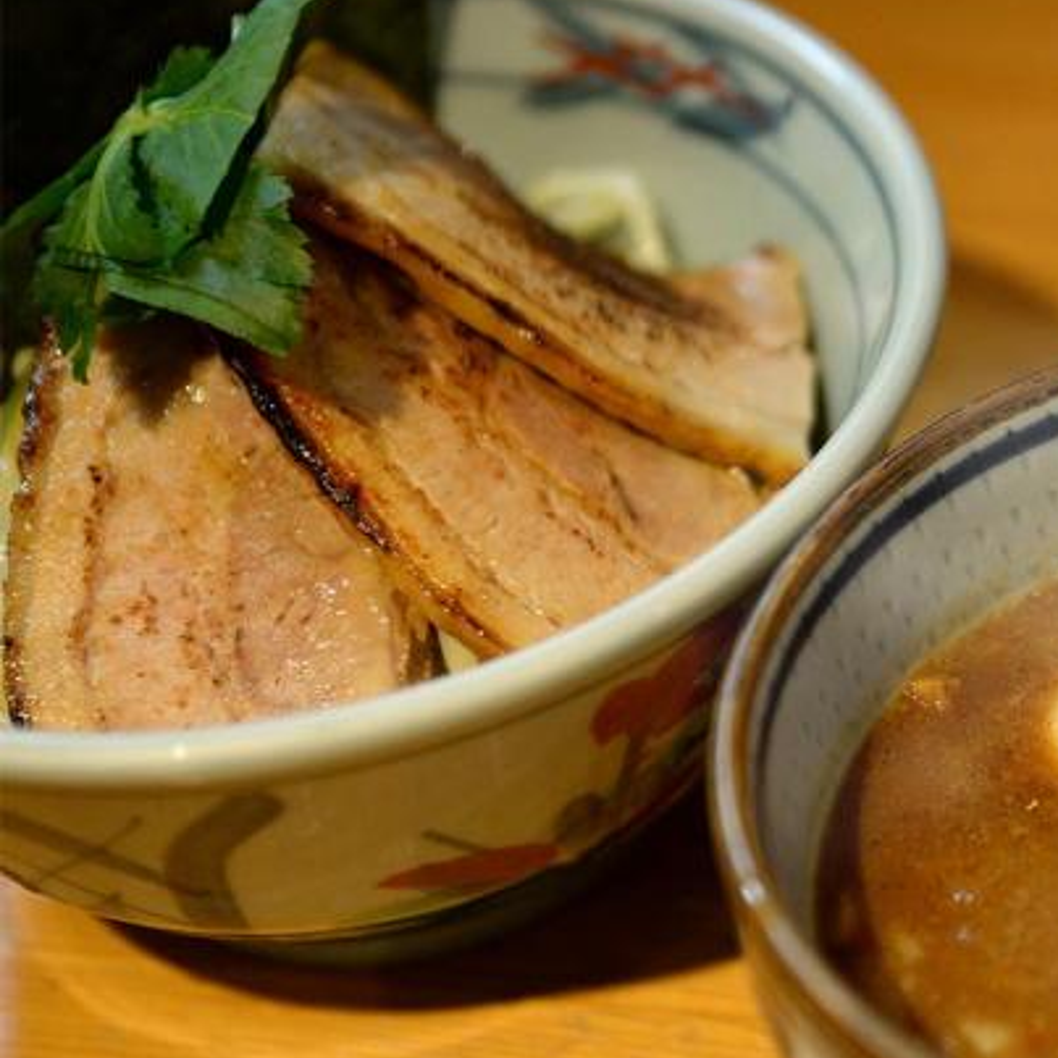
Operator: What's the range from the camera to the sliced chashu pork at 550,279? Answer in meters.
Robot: 0.497m
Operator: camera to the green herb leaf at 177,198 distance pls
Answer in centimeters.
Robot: 46.2cm
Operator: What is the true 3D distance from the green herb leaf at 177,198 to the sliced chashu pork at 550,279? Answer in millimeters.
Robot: 63mm
